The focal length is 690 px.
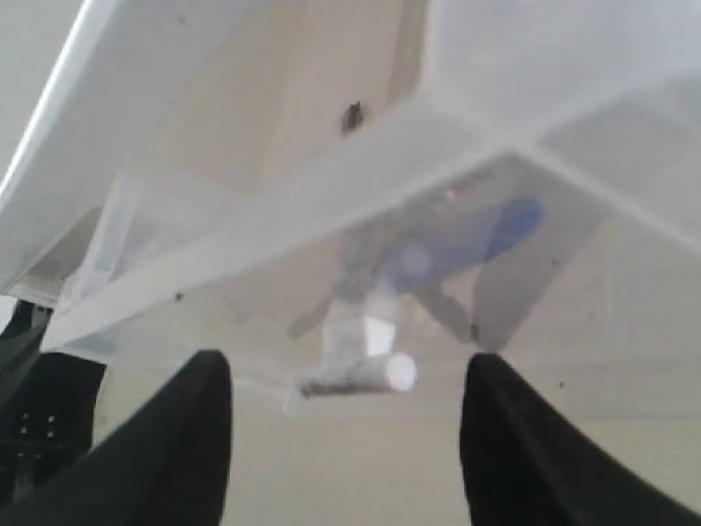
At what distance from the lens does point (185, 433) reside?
0.299 feet

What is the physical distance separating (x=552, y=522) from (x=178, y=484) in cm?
4.5

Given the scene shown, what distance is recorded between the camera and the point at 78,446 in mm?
354

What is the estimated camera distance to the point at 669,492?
26.2 centimetres

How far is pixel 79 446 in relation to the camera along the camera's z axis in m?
0.355

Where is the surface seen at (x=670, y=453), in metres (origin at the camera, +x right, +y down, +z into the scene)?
(0.119, 0.071, 0.266)

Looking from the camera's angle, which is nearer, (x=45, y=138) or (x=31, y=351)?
(x=45, y=138)

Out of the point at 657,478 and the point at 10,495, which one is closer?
the point at 657,478

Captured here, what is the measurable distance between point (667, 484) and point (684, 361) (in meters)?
0.046

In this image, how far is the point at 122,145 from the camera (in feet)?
0.518

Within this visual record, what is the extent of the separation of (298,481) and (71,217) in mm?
325

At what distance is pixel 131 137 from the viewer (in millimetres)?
153

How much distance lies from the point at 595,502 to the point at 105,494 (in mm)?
52

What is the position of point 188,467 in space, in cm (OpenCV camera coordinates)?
(-2.1, 2.7, 9.4)

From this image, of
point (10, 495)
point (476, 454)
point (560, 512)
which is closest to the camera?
point (560, 512)

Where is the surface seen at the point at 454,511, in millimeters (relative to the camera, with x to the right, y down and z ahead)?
(51, 121, 351)

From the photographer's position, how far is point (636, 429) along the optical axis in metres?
0.281

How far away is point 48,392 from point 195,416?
277mm

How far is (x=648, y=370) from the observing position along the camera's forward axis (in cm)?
28.5

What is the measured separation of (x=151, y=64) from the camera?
12.3 cm

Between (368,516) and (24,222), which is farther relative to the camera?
(368,516)

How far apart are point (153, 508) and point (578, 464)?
1.93 inches

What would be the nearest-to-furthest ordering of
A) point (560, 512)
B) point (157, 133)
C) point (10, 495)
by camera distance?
point (560, 512)
point (157, 133)
point (10, 495)
